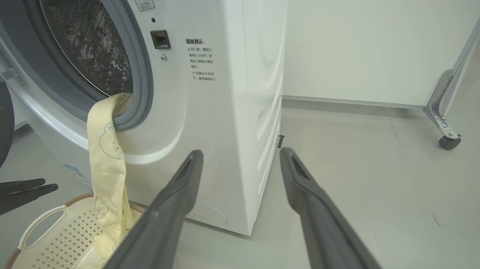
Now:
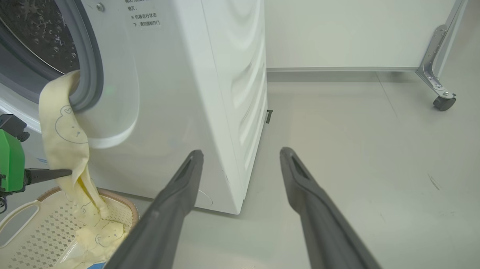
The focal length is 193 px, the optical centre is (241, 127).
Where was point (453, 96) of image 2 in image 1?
[458, 137]
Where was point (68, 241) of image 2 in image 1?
[86, 246]
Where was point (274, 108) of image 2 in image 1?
[286, 134]
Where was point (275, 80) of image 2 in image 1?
[289, 106]
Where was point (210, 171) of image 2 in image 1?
[231, 194]
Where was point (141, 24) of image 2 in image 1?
[199, 78]
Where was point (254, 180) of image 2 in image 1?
[265, 203]
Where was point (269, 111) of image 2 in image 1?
[281, 136]
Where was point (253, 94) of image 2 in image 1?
[271, 123]
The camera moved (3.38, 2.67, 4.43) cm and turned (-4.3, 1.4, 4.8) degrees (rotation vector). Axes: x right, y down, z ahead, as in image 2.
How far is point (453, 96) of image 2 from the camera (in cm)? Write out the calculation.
Same point in image 1: (458, 137)
Lens distortion: too large to triangulate
Depth by eye ≈ 58.9 cm
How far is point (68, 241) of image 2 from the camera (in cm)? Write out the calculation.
Same point in image 1: (86, 246)
Lens distortion: too large to triangulate
Depth by eye ≈ 44.7 cm
